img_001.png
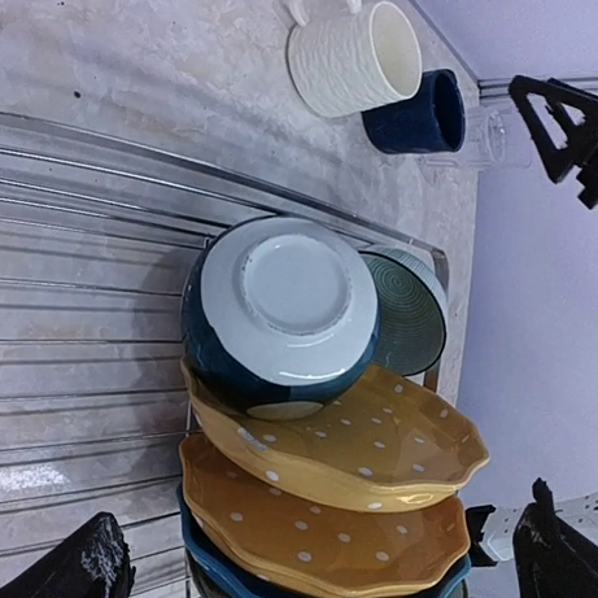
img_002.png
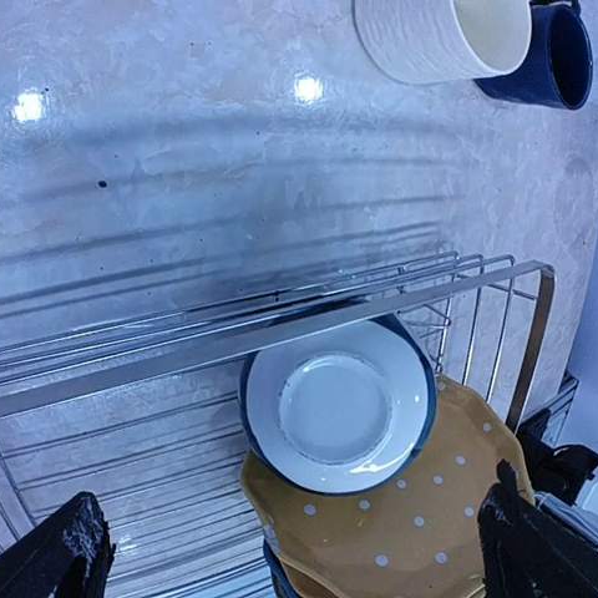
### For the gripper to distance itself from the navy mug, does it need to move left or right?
Left.

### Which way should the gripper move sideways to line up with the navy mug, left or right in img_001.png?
Right.

